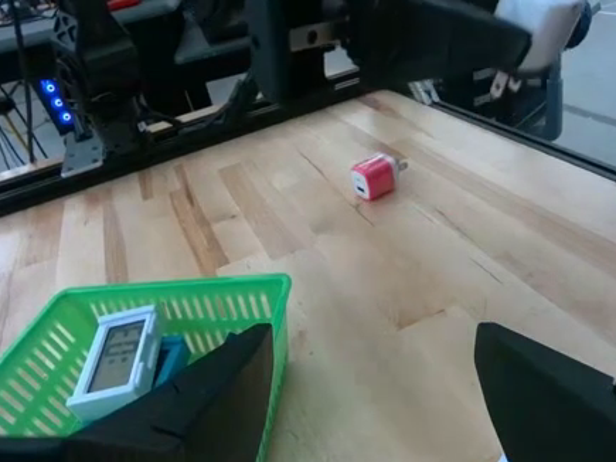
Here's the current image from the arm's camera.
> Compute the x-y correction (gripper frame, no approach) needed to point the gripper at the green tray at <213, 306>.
8.1 cm left; 6.0 cm down.
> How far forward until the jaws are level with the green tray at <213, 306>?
14.1 cm.
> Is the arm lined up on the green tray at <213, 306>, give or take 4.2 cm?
No.
